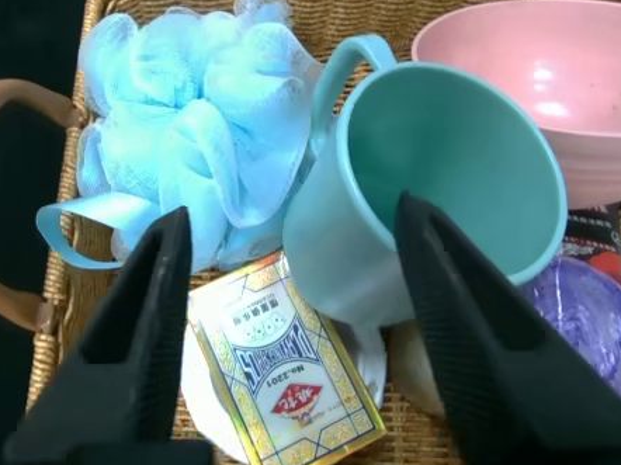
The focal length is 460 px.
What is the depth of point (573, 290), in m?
0.155
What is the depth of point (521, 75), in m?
0.282
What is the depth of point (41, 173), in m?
0.322
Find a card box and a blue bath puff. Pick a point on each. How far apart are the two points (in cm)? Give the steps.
Card box: pixel (285, 368), depth ≈ 20.8 cm
Blue bath puff: pixel (180, 108), depth ≈ 20.3 cm
Gap across the image ≈ 12.7 cm
Depth gap = 20.8 − 20.3 = 0.5 cm
Straight-line distance = √(gap across the image² + depth gap²) = √(12.7² + 0.5²) = 12.7 cm
